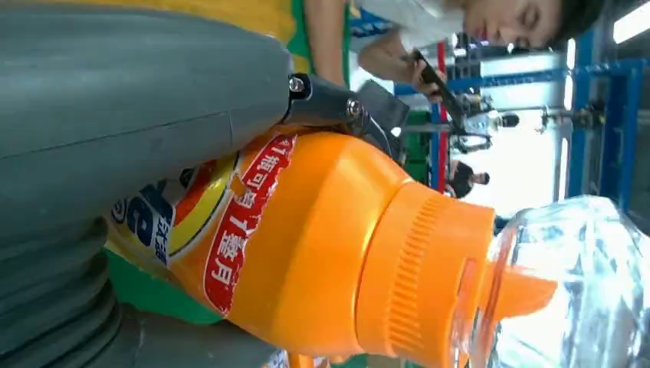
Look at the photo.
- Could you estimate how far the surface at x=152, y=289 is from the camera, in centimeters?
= 34.5
